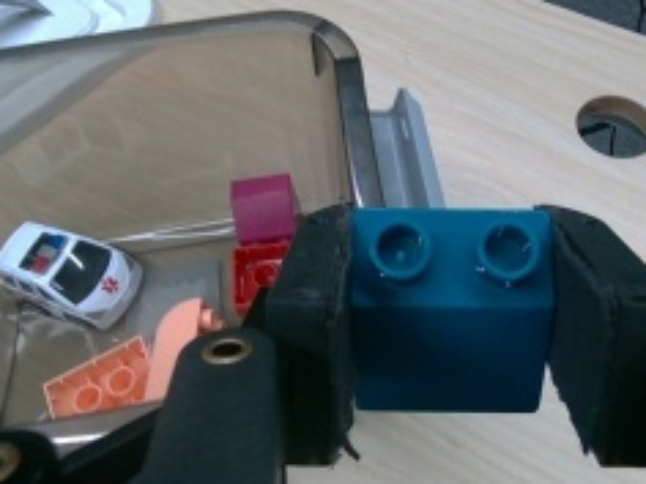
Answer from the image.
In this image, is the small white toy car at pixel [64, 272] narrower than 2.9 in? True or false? true
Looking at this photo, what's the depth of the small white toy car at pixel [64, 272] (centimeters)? 29.2
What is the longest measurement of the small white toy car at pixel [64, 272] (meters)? 0.067
